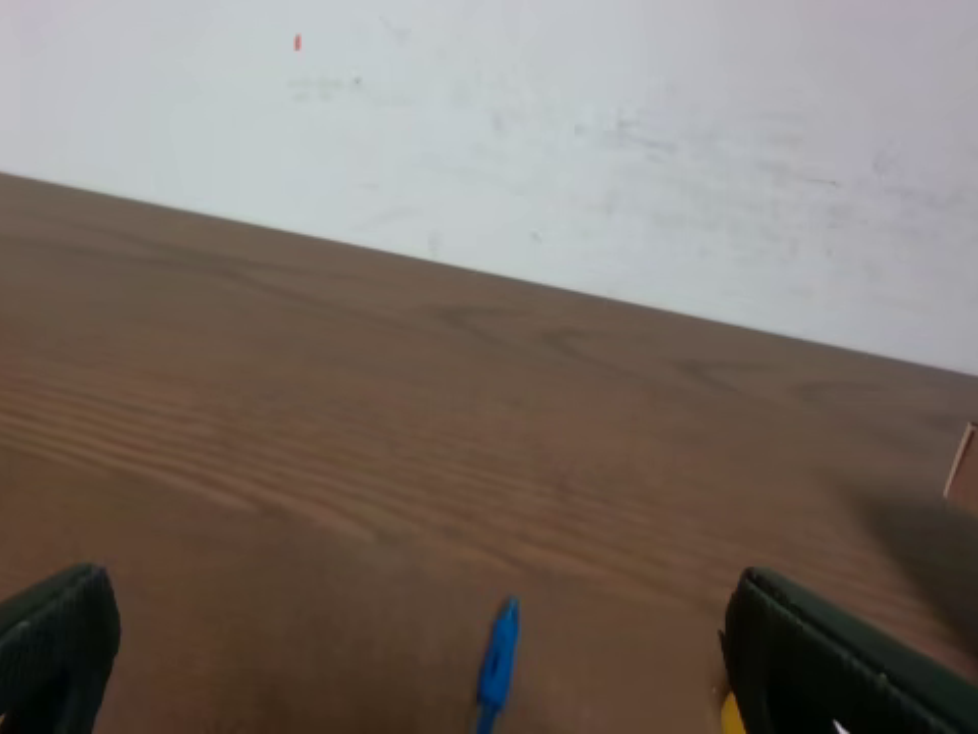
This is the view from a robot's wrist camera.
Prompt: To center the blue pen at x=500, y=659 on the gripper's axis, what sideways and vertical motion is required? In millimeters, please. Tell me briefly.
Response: You'd move 36 millimeters right and 156 millimeters down.

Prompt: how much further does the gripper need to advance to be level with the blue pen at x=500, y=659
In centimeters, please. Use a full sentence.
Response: The forward offset of the blue pen at x=500, y=659 from the gripper's fingertips along the tool axis is 12.1 centimeters.

